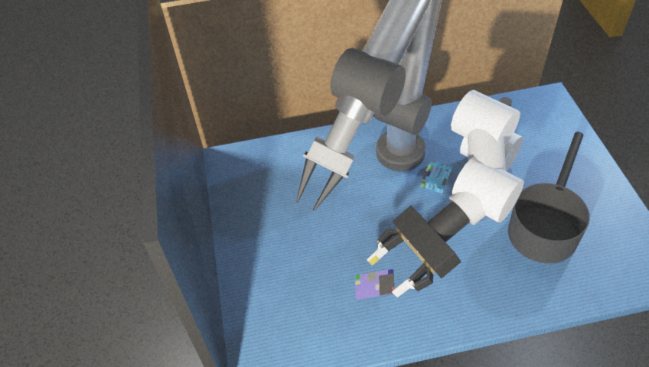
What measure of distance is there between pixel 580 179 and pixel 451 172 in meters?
0.333

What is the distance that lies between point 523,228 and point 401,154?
387 millimetres

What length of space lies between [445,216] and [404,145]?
401 mm

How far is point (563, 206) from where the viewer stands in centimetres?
153.6

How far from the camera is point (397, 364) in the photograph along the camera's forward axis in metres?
1.360

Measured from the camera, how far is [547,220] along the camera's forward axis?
1.550 metres

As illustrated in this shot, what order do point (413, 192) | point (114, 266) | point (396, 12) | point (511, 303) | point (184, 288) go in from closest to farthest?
point (184, 288) < point (396, 12) < point (511, 303) < point (413, 192) < point (114, 266)

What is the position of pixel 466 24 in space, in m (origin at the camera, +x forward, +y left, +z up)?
(1.788, -0.404, 0.452)

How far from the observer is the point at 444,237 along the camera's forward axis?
1.275 m

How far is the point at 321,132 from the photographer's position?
5.866 ft

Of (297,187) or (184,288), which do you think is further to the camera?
(297,187)

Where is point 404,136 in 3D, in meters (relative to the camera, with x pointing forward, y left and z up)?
(1.613, -0.205, 0.121)

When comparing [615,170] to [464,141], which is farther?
[615,170]

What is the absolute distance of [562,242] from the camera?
1.407 metres

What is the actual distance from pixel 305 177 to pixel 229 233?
0.390 meters

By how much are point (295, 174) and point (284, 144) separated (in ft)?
0.382

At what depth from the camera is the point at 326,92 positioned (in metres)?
1.876

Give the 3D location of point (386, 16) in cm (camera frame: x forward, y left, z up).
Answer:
(124.4, -12.2, 33.1)

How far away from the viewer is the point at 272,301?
145.2 centimetres

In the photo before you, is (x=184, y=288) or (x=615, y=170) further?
(x=615, y=170)

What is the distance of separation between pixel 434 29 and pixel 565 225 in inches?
22.71

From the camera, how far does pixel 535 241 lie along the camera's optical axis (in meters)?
1.430

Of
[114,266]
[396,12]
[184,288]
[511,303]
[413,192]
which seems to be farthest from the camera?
[114,266]
